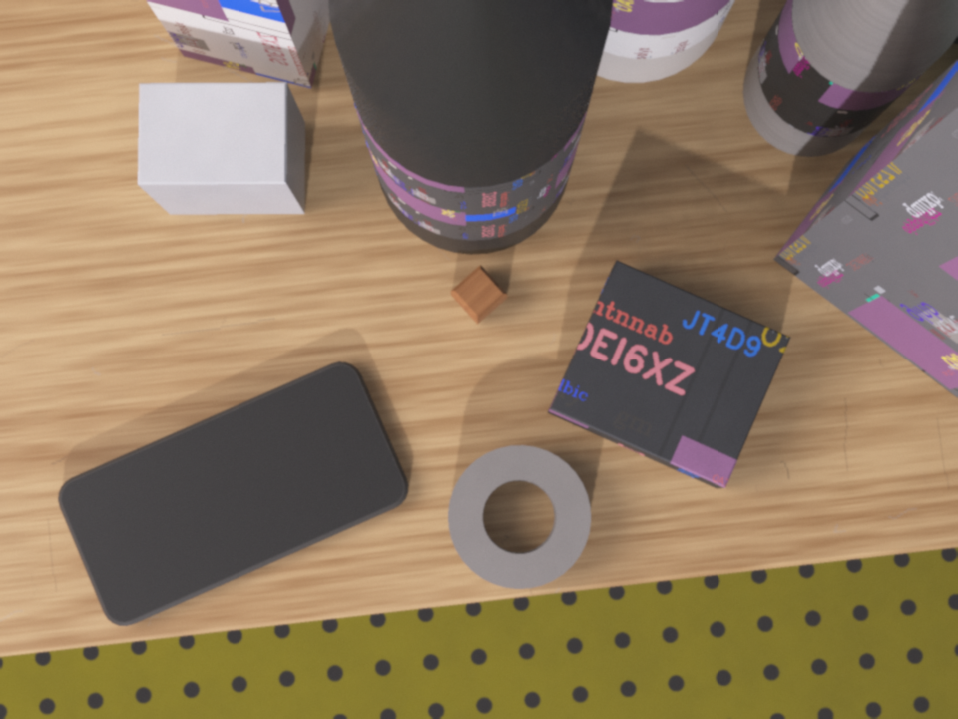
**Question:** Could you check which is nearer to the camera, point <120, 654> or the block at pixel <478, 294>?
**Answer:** the block at pixel <478, 294>

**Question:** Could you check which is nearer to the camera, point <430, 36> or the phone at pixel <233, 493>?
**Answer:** point <430, 36>

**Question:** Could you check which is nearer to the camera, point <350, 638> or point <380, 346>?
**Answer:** point <380, 346>

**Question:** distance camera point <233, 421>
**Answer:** roughly 70.8cm

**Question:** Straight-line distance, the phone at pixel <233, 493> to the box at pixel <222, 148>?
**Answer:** roughly 15.4cm

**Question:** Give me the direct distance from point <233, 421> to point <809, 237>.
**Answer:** roughly 26.1cm

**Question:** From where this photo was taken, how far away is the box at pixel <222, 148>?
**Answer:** roughly 65.6cm

